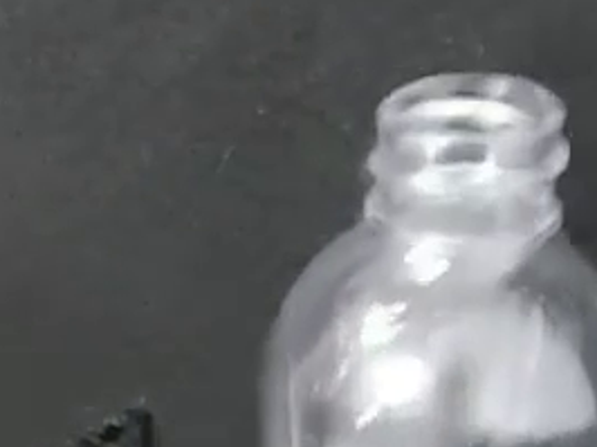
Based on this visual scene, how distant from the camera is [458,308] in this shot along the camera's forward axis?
12.8 cm

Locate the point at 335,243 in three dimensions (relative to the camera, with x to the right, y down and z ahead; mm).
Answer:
(5, 3, 141)

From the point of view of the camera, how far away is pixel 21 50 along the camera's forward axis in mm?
139

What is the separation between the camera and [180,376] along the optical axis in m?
0.159

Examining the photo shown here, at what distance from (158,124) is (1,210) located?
0.099 ft

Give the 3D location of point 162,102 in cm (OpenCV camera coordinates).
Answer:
(-1.8, -1.6, 13.8)

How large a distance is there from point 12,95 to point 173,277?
3.5 centimetres

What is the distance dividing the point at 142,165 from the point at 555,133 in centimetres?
5.5

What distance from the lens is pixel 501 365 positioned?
0.417ft

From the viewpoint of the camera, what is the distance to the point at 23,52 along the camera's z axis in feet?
0.457

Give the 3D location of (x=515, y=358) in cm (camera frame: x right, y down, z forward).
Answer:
(2.7, 1.7, 12.7)

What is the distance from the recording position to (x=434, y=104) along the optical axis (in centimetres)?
12.9

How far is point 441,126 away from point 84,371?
71mm

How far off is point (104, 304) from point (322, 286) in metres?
0.037

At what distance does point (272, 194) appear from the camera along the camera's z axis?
14.1 centimetres

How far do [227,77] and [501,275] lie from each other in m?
0.043

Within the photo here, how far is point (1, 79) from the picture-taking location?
0.142m

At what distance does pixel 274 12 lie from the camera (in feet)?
0.424
